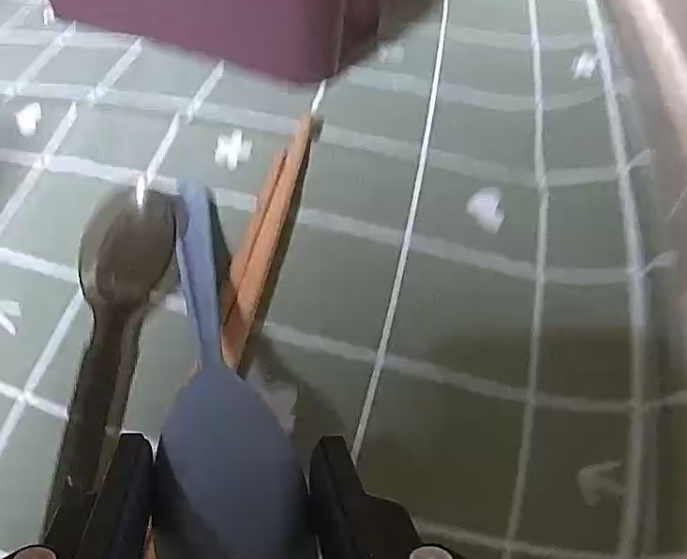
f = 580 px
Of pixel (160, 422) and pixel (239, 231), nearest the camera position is pixel (160, 422).
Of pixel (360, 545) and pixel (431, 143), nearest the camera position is pixel (360, 545).
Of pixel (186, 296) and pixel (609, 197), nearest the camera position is pixel (186, 296).
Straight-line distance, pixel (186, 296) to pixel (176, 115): 10 cm.
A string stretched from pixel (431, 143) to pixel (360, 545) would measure 18 cm.
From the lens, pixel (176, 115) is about 23 cm away.
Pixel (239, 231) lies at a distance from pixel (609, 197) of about 14 cm.
